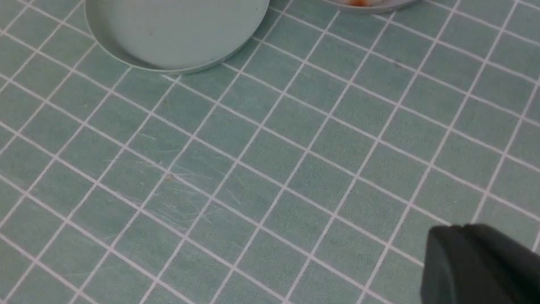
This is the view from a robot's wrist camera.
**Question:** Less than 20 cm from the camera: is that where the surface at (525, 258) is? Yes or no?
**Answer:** yes

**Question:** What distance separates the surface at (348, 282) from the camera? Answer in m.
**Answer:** Looks like 0.41 m.

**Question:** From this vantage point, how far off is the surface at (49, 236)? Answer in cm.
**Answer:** Estimated at 44 cm.

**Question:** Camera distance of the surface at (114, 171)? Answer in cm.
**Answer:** Depth: 46 cm.

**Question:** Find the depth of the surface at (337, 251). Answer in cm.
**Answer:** Roughly 42 cm from the viewpoint.

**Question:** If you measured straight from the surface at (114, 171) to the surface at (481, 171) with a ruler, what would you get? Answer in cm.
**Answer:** Straight line: 32 cm.

